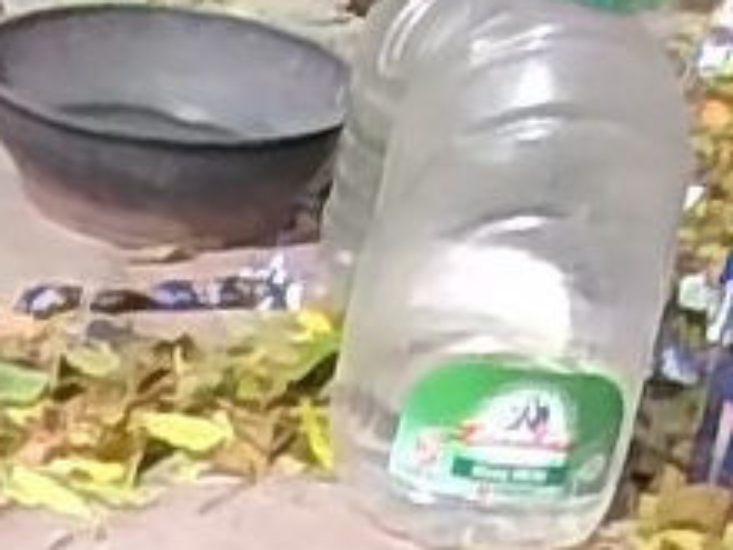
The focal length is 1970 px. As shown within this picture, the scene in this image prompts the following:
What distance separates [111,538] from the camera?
135.7 centimetres

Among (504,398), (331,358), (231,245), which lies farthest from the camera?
(231,245)

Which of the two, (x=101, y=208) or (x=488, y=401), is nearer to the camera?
(x=488, y=401)

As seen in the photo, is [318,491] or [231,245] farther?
[231,245]

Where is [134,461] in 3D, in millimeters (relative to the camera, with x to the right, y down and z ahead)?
(-168, 136, 1433)

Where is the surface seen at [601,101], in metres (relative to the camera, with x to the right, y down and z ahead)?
(0.156, -0.116, 1.344)

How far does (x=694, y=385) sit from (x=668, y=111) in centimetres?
43.4

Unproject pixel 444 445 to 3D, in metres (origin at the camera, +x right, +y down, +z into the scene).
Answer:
(0.053, 0.117, 1.375)

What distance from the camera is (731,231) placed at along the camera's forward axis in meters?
2.084

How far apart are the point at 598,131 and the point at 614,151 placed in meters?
0.026

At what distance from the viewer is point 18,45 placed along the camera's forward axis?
186.9 centimetres

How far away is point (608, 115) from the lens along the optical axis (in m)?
1.356

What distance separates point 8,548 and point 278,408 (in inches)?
11.29

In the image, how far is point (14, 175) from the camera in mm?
1809

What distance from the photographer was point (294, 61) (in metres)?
2.033

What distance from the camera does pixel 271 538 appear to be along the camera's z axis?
1.392 metres

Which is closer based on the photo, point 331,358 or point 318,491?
point 318,491

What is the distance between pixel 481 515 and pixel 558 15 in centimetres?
35.4

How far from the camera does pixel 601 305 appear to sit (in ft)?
4.731

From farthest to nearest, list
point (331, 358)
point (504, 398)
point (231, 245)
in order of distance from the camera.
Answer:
point (231, 245) → point (331, 358) → point (504, 398)

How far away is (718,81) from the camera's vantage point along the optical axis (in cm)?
252.4

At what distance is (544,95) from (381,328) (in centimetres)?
28.9

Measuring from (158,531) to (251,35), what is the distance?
75.3cm
